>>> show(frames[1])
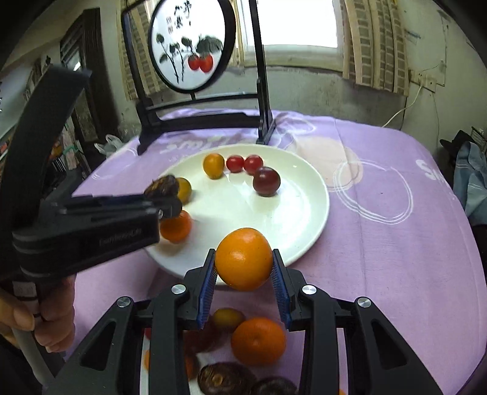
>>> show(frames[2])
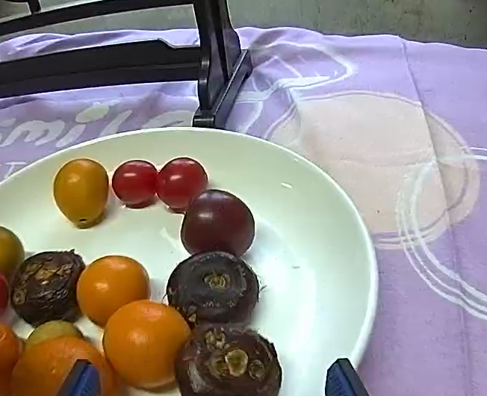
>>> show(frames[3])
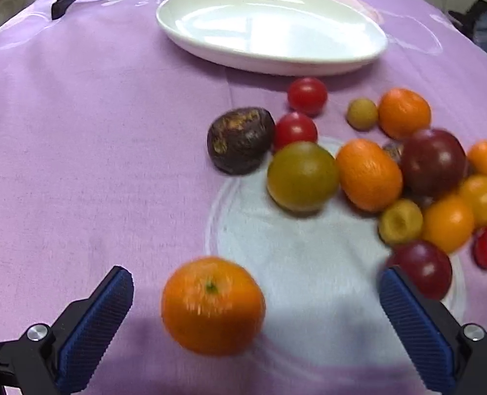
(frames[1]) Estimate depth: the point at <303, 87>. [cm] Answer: Roughly 79.5 cm.
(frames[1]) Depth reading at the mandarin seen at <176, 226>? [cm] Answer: It's about 20.7 cm away.
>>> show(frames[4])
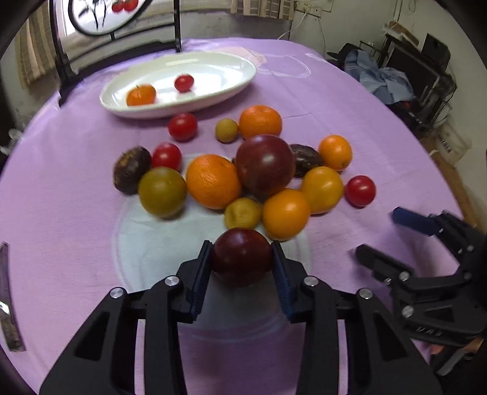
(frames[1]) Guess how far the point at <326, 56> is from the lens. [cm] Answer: The depth is 63.0 cm.
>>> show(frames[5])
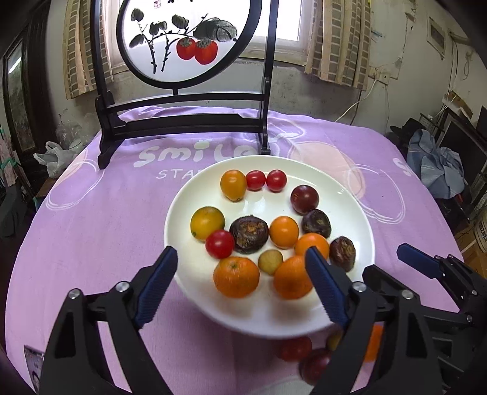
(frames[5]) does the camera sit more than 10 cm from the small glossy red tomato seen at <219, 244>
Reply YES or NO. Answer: YES
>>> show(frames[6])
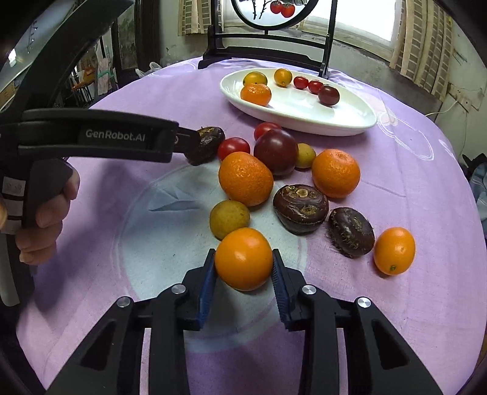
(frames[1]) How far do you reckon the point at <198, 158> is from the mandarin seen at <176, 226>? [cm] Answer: They're about 16.0 cm apart.
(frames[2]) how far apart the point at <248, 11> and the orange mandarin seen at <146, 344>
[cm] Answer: It's about 93.2 cm.
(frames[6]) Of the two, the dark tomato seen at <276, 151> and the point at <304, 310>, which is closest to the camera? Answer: The point at <304, 310>, it seems.
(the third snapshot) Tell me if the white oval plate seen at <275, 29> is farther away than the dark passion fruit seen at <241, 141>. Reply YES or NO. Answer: YES
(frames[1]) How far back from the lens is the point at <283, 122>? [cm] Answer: Depth: 44.9 cm.
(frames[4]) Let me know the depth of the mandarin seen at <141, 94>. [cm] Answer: Around 18.9 cm.
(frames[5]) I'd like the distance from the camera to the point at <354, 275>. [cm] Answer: Around 17.5 cm.
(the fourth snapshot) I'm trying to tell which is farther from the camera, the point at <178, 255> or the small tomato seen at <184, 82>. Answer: That would be the small tomato seen at <184, 82>.
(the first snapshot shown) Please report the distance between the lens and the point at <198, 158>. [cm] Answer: Its depth is about 32.4 cm.
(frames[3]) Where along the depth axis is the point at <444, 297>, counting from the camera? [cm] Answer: It's 11.7 cm away.
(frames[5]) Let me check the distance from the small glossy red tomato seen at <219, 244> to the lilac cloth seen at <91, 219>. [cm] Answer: Approximately 21.7 cm.
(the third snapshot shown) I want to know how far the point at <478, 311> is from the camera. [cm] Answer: Estimated at 13.4 cm.
